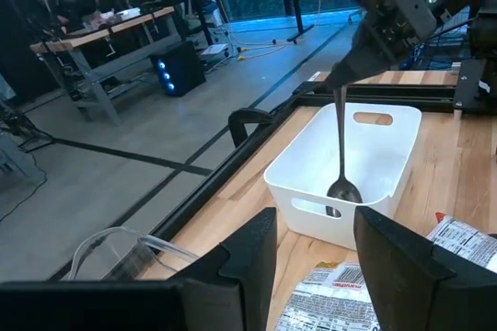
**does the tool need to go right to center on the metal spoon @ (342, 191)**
Yep.

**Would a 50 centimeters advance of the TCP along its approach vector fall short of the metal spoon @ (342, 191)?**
Nope.

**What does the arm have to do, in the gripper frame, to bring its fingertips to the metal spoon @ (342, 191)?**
Right 4.8 centimeters; down 9.1 centimeters; forward 22.6 centimeters.

